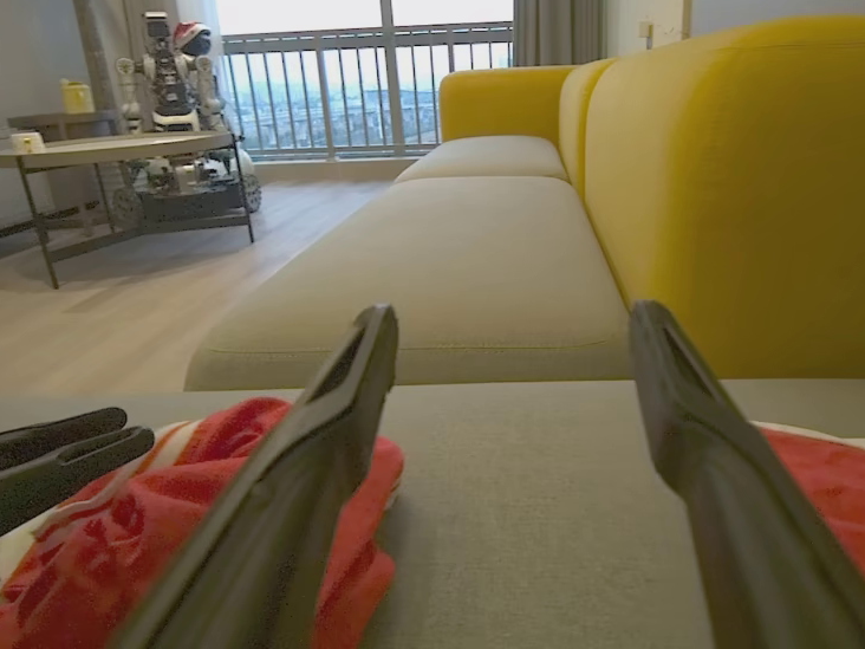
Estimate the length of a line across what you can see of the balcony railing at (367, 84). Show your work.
Real span ≈ 84.3 cm
Edges: (365, 29), (371, 155)
Span in pixels = √((371 - 365)² + (155 - 29)²) = 126 px
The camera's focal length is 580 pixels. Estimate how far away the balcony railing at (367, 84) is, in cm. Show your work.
Distance = focal length × real span / span in pixels = 580 × 84.3 / 126 = 388.0 cm
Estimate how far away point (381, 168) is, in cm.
402.5
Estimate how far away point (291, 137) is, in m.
4.15
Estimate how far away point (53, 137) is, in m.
2.72
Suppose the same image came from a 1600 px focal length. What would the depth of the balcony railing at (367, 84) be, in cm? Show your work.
Distance = focal length × real span / span in pixels = 1600 × 84.3 / 126 = 1070.5 cm
